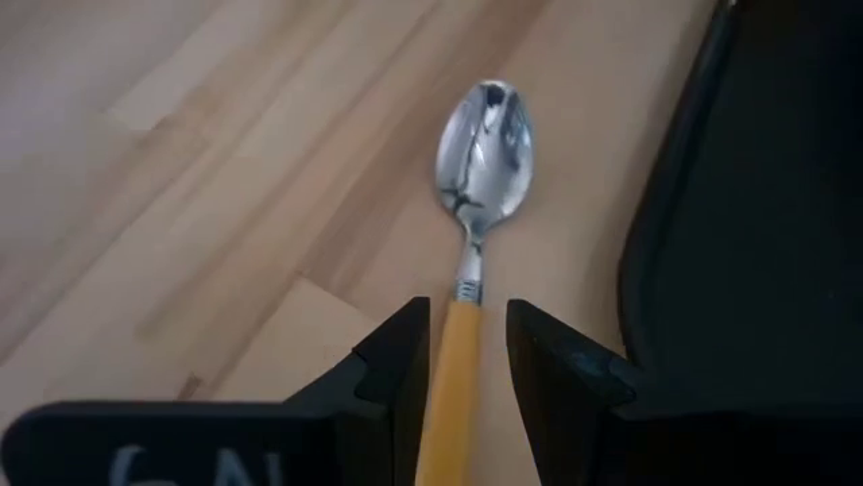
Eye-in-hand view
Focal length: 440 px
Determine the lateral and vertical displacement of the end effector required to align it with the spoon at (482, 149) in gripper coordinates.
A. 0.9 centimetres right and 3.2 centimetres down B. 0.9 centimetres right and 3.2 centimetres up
B

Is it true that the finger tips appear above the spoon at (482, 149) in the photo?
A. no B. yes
A

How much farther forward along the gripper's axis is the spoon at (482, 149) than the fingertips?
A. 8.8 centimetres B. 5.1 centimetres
A

